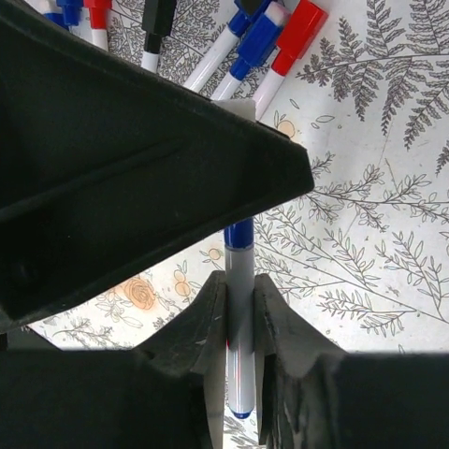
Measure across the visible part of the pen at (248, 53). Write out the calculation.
Actual size ≈ 1.5 cm
Edge pixels: (239, 46), (263, 63)
Apparent size = √((263 − 239)² + (63 − 46)²) = 29 px
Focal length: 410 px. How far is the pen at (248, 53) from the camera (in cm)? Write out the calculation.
Depth = focal length × actual size ÷ apparent size = 410 × 1.5 ÷ 29 = 21.2 cm
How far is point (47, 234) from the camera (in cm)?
9.2
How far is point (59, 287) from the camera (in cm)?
9.0
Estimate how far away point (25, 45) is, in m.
0.080
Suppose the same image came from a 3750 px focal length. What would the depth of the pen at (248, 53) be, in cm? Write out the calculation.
Depth = focal length × actual size ÷ apparent size = 3750 × 1.5 ÷ 29 = 194.0 cm
